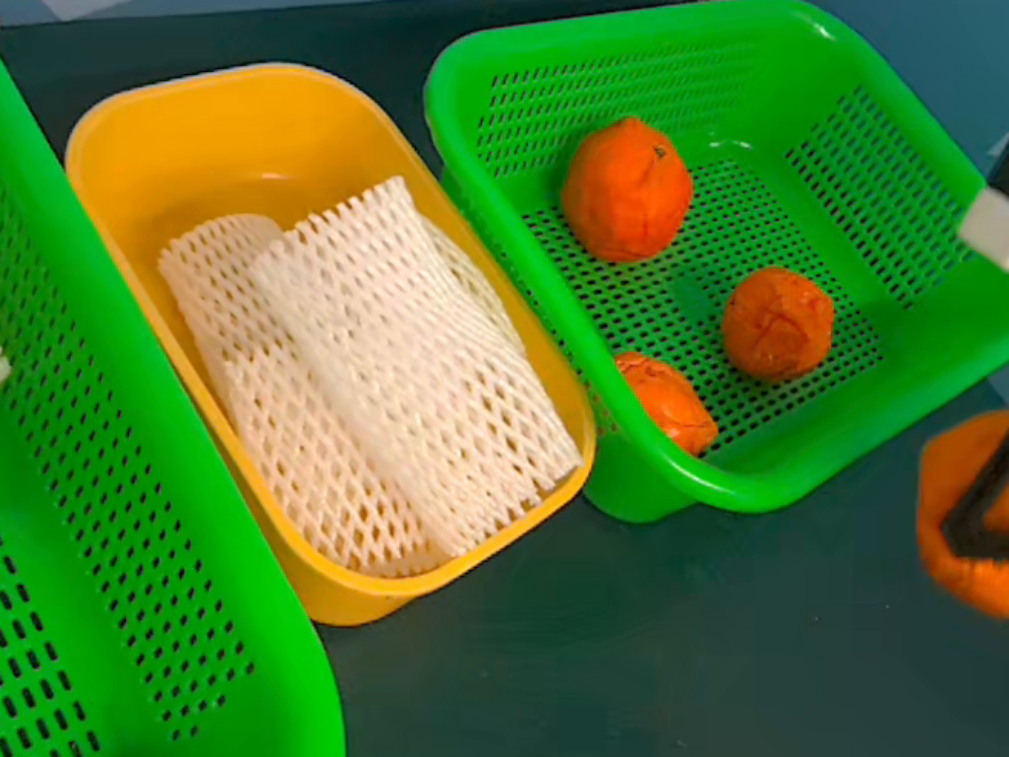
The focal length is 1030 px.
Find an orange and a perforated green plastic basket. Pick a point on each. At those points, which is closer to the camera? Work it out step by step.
Orange: pixel (625, 195), depth ≈ 55.7 cm
Perforated green plastic basket: pixel (831, 177), depth ≈ 67.6 cm
Comparison: 55.7 < 67.6
Closer to the camera: orange
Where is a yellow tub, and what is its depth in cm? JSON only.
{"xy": [267, 138], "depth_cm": 50.5}
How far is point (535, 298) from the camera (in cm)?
45.3
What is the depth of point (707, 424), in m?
0.479
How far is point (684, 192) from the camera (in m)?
0.569
